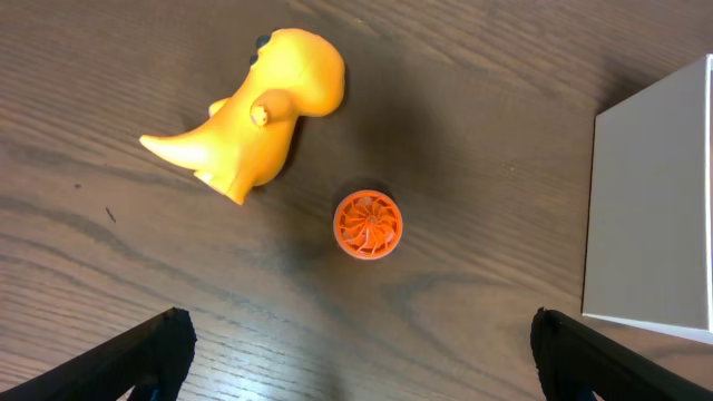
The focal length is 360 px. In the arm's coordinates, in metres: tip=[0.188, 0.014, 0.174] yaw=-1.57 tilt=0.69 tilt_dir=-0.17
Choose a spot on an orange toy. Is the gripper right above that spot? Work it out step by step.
Orange toy: at (234, 149)
Spot straight below the gripper: (322, 299)
Gap right in the image ≈ -0.062 m
Gap up in the image ≈ 0.094 m
Image right, in the arm's axes = (cos(yaw), sin(yaw)) = (cos(-1.57), sin(-1.57)) = (0.001, -1.000)
Image up, in the arm's axes = (-sin(yaw), cos(yaw)) = (1.000, 0.001)
Move = gap right × image right + gap up × image up = -0.062 × (0.001, -1.000) + 0.094 × (1.000, 0.001) = (0.094, 0.062) m
New position = tip + move = (0.188, 0.014) + (0.094, 0.062) = (0.282, 0.076) m
Distance to move = √(0.094² + 0.062²) = 0.113 m
Lined up (within 0.02 m)? 0.113 ≥ 0.02, so no
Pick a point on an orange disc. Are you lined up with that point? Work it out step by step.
Orange disc: at (368, 216)
Spot straight below the gripper: (322, 299)
Gap right in the image ≈ 0.030 m
Gap up in the image ≈ 0.060 m
Image right, in the arm's axes = (cos(yaw), sin(yaw)) = (cos(-1.57), sin(-1.57)) = (0.001, -1.000)
Image up, in the arm's axes = (-sin(yaw), cos(yaw)) = (1.000, 0.001)
Move = gap right × image right + gap up × image up = 0.030 × (0.001, -1.000) + 0.060 × (1.000, 0.001) = (0.060, -0.030) m
New position = tip + move = (0.188, 0.014) + (0.060, -0.030) = (0.248, -0.016) m
Distance to move = √(0.060² + (-0.030)²) = 0.067 m
Lined up (within 0.02 m)? 0.067 ≥ 0.02, so no
